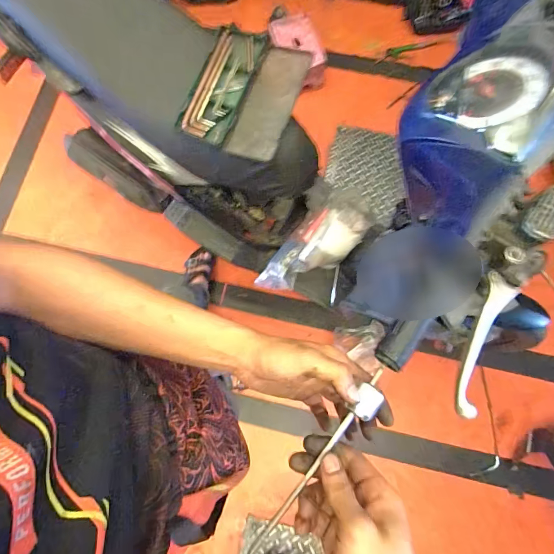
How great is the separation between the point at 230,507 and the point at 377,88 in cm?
184.3

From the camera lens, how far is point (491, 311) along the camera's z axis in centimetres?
33.8

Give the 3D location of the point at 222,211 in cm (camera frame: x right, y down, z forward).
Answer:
(-14.7, -17.7, 90.0)

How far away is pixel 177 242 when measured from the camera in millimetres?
1631

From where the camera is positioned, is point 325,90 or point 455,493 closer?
point 455,493

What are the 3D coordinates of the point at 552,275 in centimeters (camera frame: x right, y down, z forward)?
(117.4, -0.5, 142.4)

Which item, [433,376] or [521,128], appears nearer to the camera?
[521,128]

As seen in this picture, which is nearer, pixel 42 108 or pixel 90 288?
pixel 90 288

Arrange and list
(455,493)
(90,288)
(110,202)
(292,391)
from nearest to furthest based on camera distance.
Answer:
(90,288), (292,391), (455,493), (110,202)

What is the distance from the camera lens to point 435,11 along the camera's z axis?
1.68 meters

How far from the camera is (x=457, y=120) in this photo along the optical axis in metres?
0.37

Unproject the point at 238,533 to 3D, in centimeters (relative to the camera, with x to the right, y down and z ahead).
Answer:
(-14.2, 93.4, 121.9)

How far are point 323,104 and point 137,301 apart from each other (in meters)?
1.55

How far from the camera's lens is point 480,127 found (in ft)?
1.16

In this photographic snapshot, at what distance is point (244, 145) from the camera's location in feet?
2.07

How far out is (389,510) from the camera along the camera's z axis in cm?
25.2

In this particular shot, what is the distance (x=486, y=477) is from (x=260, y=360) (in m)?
1.45

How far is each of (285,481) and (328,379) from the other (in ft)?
3.88

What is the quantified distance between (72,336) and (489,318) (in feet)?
1.33

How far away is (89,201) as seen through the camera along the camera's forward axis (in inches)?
59.98

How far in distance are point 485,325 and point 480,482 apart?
4.370 feet

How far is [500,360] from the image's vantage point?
138.6 centimetres

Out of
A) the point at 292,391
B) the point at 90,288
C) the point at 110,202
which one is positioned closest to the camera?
the point at 90,288
